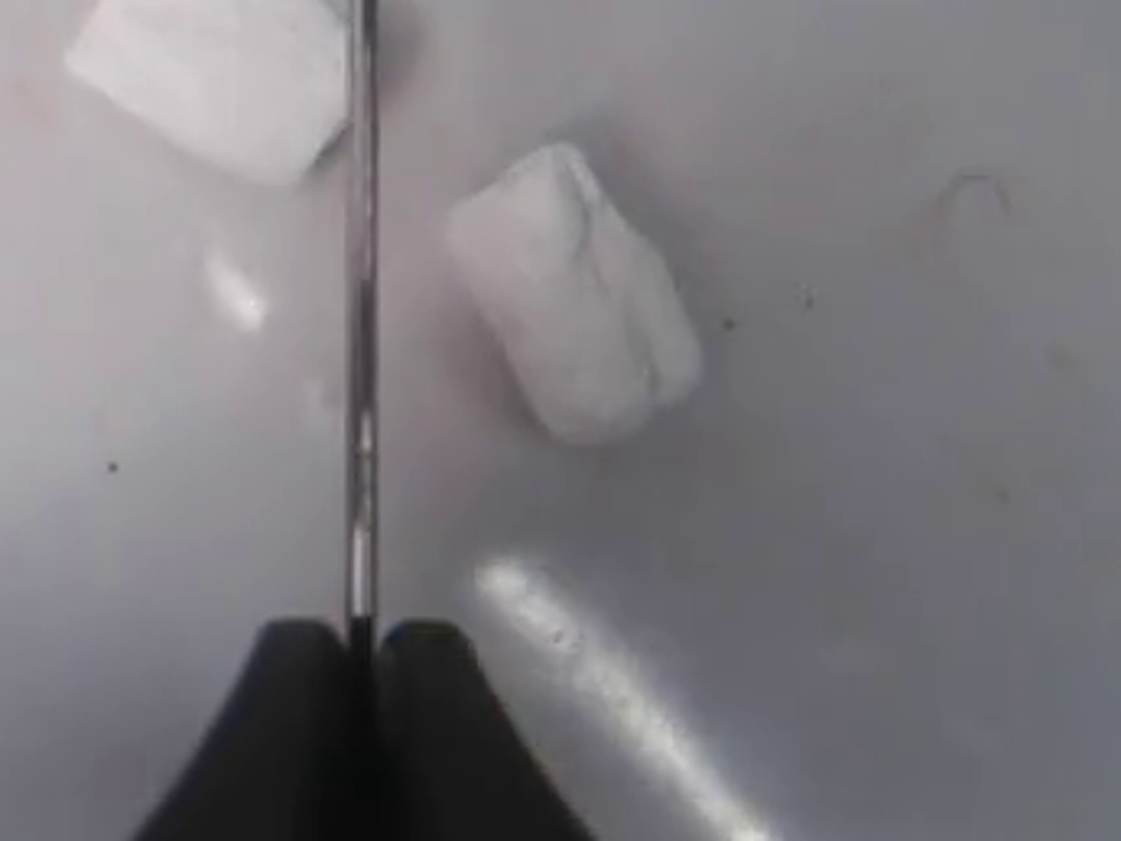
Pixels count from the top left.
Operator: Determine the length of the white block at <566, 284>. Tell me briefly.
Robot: The real-world length of the white block at <566, 284> comes to approximately 29mm.
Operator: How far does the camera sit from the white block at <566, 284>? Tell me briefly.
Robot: The distance from the camera to the white block at <566, 284> is 166mm.
